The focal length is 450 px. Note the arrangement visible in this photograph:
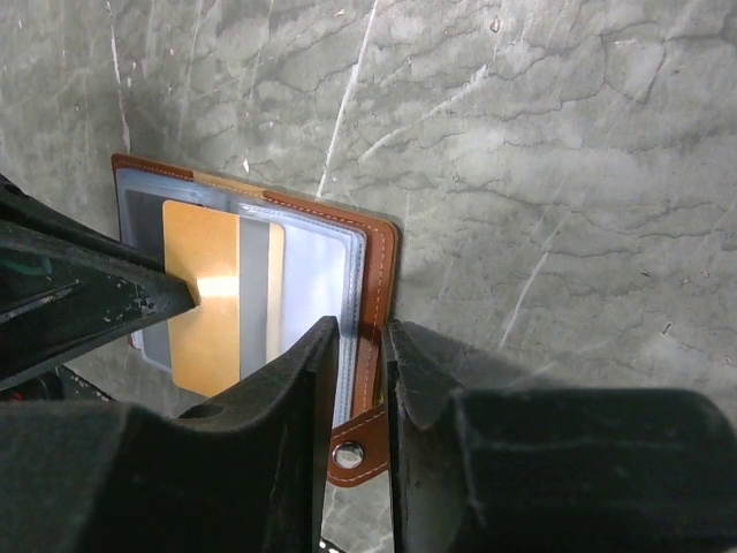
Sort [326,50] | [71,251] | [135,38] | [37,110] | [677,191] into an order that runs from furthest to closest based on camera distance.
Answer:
[37,110], [135,38], [71,251], [326,50], [677,191]

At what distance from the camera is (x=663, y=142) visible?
98 millimetres

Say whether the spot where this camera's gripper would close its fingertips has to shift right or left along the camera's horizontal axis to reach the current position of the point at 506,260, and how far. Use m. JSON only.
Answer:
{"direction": "right", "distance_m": 0.039}

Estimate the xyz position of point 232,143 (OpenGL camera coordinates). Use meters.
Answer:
(-0.056, 0.050, -0.174)

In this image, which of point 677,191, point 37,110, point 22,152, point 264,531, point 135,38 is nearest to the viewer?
point 264,531

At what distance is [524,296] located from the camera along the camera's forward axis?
124 mm

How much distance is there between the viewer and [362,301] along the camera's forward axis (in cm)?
15.0

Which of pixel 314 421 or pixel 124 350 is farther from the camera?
pixel 124 350

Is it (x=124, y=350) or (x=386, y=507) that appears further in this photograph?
(x=124, y=350)

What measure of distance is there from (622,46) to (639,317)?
6.2cm

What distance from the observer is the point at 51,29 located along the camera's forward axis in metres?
0.228

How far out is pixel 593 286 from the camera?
114 millimetres

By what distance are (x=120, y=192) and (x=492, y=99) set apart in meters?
0.169

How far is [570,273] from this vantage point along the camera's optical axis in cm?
11.6

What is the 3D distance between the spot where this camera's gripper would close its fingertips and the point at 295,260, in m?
0.034

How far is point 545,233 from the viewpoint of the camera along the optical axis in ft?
0.384

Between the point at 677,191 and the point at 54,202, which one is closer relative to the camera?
the point at 677,191

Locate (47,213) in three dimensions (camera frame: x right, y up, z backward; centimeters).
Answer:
(-13.7, 2.5, -18.6)

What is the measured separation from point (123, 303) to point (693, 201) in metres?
0.176

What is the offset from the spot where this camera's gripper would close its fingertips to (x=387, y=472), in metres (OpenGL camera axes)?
(0.007, -0.059, -0.022)

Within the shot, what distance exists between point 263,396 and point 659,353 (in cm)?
9.3

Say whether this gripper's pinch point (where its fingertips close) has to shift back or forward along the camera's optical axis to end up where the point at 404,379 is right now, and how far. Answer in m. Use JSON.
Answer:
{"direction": "back", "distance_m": 0.057}

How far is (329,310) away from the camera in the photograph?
0.513 ft

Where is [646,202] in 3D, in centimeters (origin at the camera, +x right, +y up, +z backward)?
(6.2, 1.6, -10.3)

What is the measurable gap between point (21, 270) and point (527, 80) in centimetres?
16.9

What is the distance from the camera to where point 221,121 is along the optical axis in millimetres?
175

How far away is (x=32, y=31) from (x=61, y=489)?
0.301 metres
